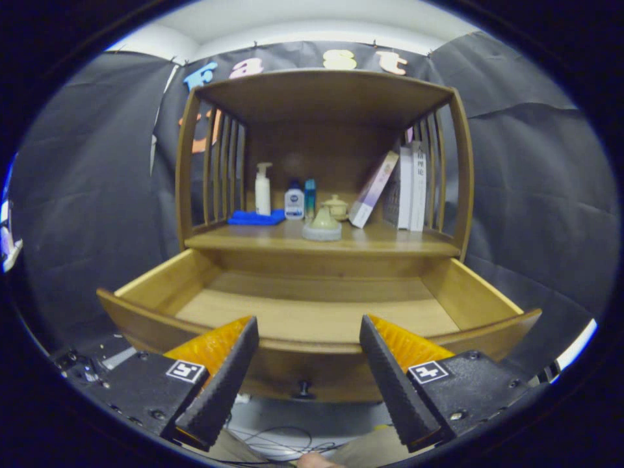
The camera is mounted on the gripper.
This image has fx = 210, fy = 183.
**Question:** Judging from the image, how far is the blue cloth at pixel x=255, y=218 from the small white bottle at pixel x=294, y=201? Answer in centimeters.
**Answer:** approx. 14.9 cm

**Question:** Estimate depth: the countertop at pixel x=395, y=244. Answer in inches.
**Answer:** approx. 14.6 in

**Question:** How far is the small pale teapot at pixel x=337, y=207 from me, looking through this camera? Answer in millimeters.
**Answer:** approx. 598 mm

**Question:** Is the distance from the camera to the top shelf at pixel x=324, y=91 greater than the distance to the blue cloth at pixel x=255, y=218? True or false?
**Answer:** false

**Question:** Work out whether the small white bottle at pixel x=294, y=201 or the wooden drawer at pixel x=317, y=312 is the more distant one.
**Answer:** the small white bottle

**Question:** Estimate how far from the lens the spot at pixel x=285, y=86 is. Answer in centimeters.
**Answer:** approx. 33.0 cm

